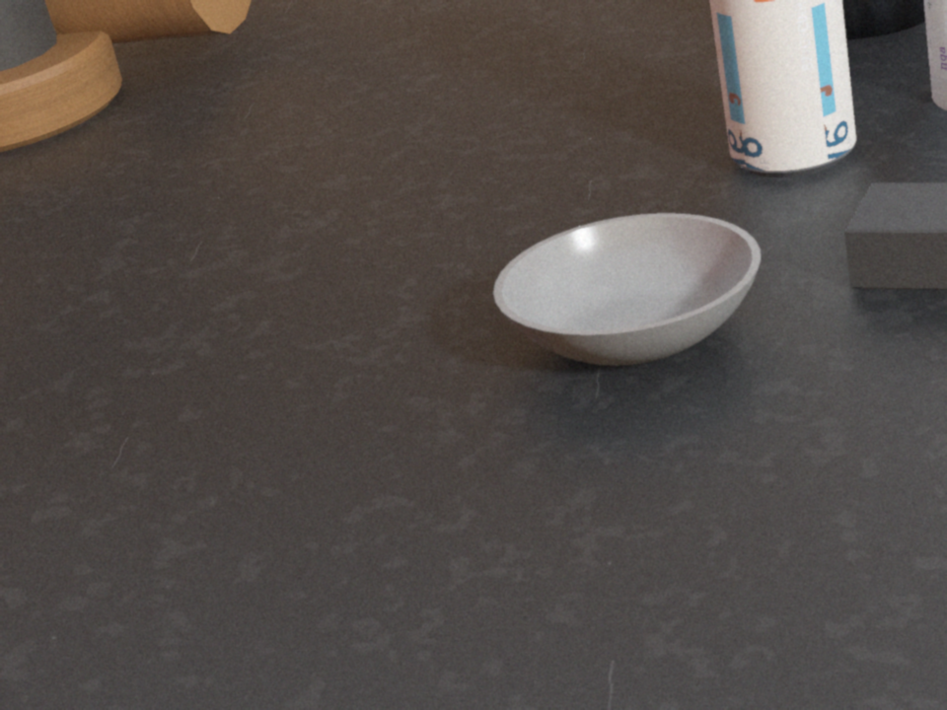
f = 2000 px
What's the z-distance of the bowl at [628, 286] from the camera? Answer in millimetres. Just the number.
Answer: 759
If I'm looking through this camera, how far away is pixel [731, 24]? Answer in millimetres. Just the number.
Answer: 812
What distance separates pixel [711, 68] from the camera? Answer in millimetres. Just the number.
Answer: 969
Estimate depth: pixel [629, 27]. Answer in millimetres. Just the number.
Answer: 1046
